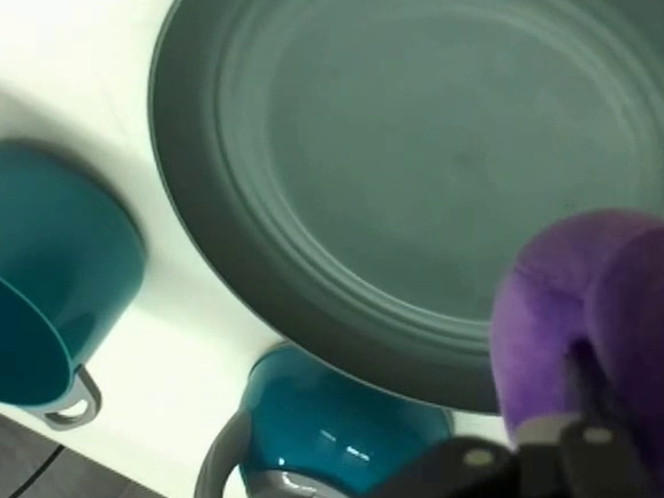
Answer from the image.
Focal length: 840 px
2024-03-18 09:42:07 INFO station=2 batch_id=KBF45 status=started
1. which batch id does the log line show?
KBF45
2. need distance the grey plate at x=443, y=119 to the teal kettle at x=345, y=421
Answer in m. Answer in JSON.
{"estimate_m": 0.182}
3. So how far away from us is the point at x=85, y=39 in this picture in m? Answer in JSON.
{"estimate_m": 0.401}
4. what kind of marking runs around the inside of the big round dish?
it has raised circular rings running around its flat centre.
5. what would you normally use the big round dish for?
it's normally used for serving or holding food.
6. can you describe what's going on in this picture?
a large grey-green plate sits on a white surface, with a teal cup-like container to the left and another shiny teal item with a grey handle below it. a soft purple object is in the lower right, next to some dark gripper parts. a bit of grey floor shows in the bottom left corner.
